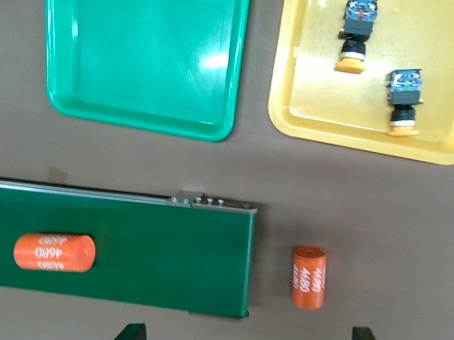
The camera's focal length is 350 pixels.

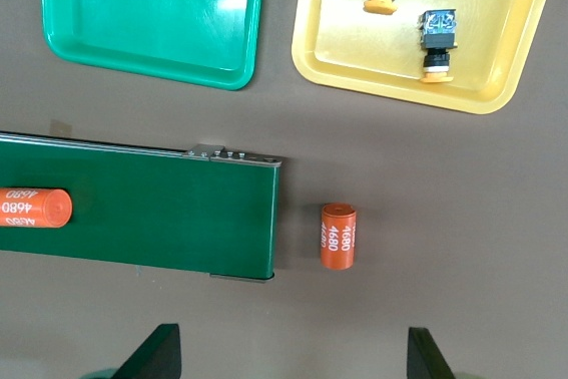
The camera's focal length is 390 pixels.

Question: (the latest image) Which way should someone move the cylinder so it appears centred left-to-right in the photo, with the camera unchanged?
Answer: right

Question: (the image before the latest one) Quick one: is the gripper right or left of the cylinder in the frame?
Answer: right

